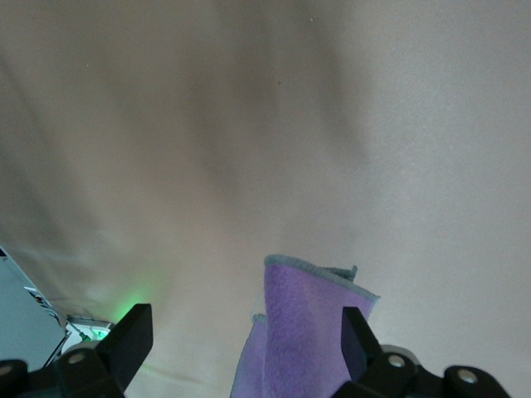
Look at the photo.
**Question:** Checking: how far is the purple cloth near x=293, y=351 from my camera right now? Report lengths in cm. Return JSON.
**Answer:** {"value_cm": 17.8}

